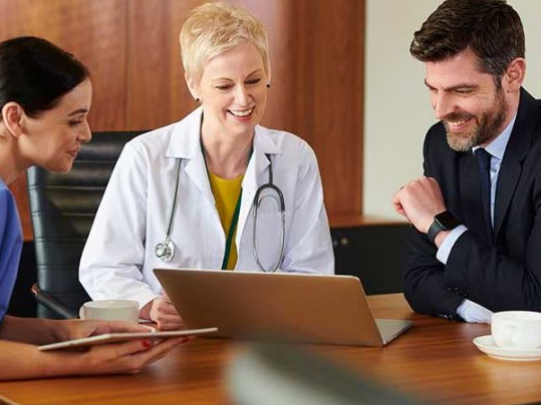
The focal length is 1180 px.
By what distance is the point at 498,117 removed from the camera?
259 centimetres

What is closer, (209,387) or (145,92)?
(209,387)

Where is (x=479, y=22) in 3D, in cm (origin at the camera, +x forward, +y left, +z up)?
(260, -46, 39)

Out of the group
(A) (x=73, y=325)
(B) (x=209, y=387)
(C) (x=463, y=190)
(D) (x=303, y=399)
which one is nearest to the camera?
(D) (x=303, y=399)

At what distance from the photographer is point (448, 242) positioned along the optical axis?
2.43 m

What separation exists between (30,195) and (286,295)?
1380mm

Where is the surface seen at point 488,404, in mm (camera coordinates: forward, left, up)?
(1710, -318, -295)

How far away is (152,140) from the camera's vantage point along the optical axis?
2.94 metres

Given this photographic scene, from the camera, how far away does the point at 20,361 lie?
6.10 ft

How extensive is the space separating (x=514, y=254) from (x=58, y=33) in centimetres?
268

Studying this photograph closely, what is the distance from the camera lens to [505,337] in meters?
2.03

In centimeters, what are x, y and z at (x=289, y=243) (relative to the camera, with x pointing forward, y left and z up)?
(300, -5, -10)

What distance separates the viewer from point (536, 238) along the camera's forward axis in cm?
238

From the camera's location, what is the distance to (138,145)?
2.92 metres

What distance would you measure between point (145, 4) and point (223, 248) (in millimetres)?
2277

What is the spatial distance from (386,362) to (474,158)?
768 mm

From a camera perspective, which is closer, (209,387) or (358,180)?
(209,387)

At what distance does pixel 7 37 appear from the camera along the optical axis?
454 cm

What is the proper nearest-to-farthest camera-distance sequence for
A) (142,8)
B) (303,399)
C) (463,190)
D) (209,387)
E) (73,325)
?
(303,399) < (209,387) < (73,325) < (463,190) < (142,8)

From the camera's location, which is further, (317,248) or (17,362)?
(317,248)

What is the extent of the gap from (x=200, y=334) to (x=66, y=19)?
2.79 metres

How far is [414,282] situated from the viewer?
2.53 m

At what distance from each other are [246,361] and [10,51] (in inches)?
64.5
